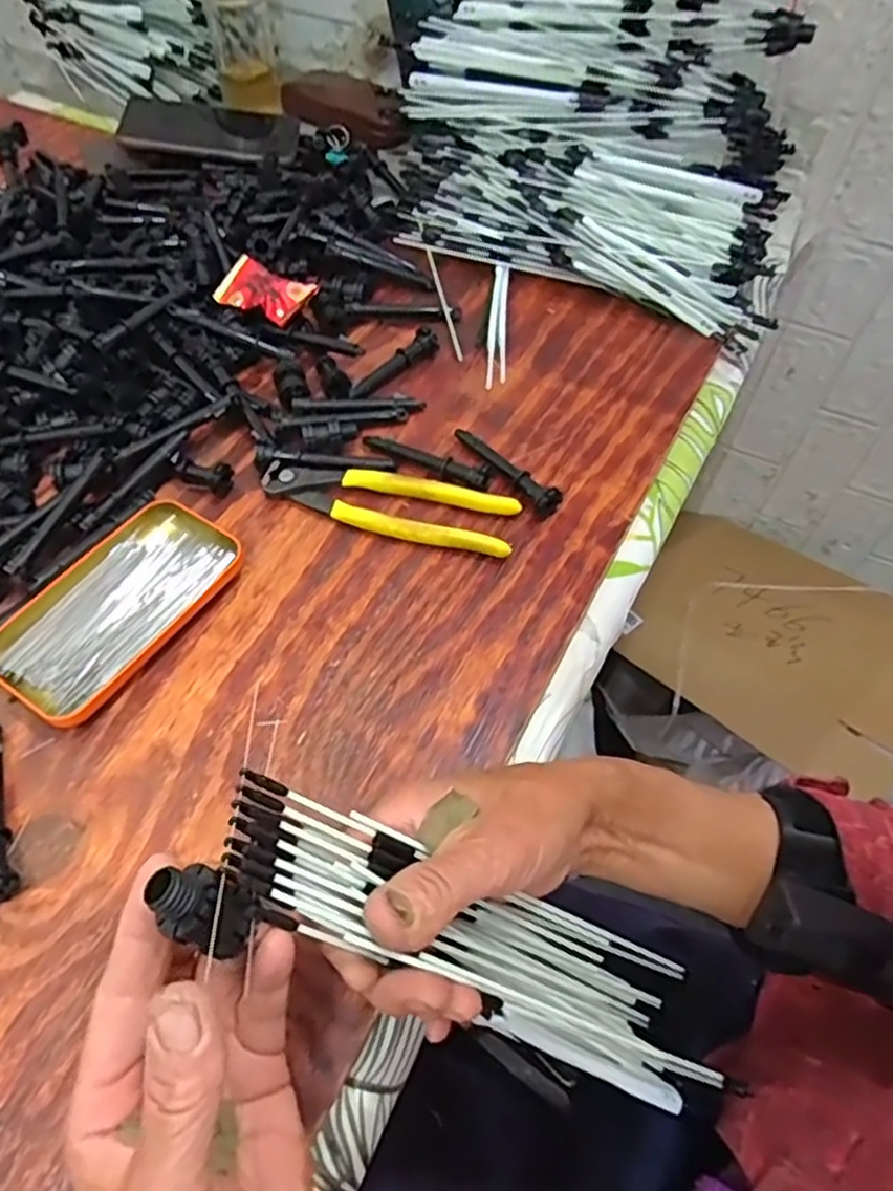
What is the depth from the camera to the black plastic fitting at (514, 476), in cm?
49.4
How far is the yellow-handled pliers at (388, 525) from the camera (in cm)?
47.4
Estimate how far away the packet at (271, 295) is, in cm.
56.6
